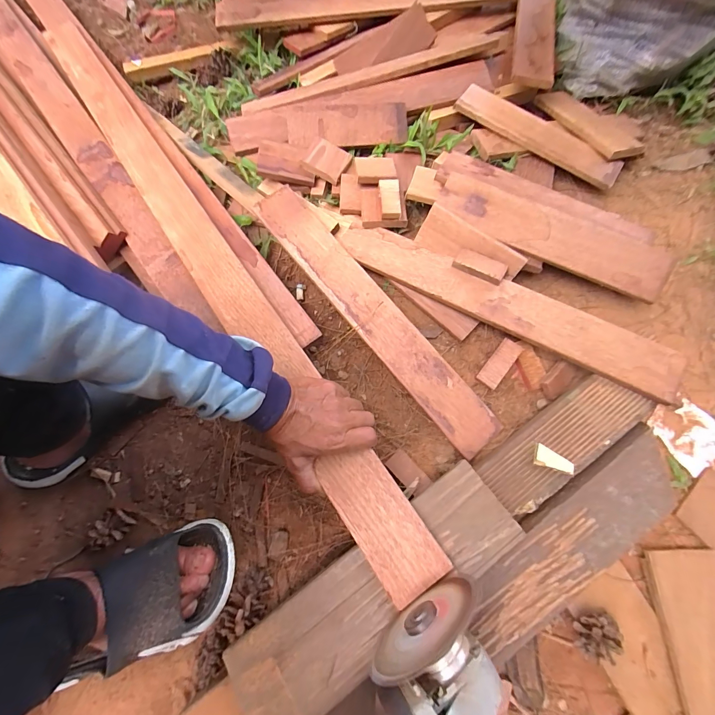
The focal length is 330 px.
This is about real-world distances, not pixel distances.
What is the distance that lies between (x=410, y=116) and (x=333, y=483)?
600 mm

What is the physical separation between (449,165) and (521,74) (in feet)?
0.785

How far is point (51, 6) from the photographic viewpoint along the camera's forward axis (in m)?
0.727

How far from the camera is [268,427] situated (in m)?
0.329

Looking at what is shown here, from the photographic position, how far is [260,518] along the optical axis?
15.74 inches

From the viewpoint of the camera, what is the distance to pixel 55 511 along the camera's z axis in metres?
0.416

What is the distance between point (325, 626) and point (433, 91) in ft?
2.619

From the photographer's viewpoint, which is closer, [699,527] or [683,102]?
[699,527]

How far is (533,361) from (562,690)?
354 mm

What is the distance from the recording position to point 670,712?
325 millimetres

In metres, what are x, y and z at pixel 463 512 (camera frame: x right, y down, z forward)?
(0.110, 0.160, 0.340)

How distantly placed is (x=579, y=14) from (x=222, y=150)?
68.1 cm

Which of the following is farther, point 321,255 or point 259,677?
point 321,255

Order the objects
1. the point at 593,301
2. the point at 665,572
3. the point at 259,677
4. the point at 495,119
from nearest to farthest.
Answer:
the point at 259,677, the point at 665,572, the point at 593,301, the point at 495,119

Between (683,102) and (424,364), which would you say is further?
(683,102)

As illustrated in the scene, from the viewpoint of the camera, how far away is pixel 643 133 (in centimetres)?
59.7

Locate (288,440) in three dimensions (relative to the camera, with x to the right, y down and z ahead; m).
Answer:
(-0.070, 0.084, 0.334)

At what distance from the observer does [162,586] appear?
0.347 metres

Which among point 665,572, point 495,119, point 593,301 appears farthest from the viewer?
point 495,119

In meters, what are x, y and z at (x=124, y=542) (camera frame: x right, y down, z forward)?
(-0.284, 0.225, 0.400)

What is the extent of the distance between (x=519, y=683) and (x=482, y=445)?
238mm

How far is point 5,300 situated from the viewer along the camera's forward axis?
170 mm

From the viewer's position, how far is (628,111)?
1.994ft
